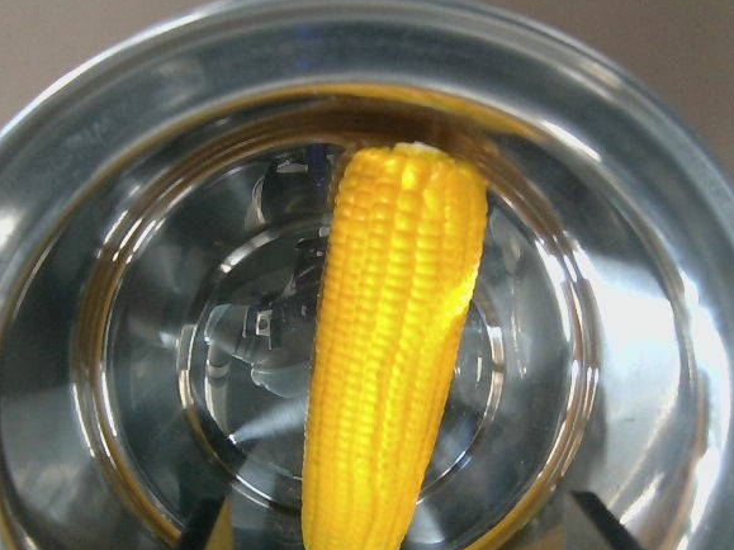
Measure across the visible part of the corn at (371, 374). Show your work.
True size ≈ 4.7 cm
Opposite edges: (313, 365), (450, 386)
Apparent size = √((450 - 313)² + (386 - 365)²) = 139 px
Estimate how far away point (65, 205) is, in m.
0.141
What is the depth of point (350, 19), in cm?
13.3
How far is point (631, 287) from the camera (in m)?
0.196
